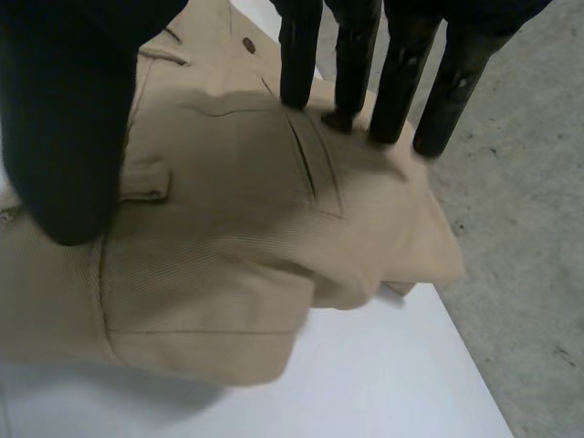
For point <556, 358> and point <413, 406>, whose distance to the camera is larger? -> point <556, 358>
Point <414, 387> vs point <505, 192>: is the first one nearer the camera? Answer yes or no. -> yes
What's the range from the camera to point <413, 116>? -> about 0.580 m
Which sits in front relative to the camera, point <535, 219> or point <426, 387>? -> point <426, 387>
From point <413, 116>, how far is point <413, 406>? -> about 0.423 m
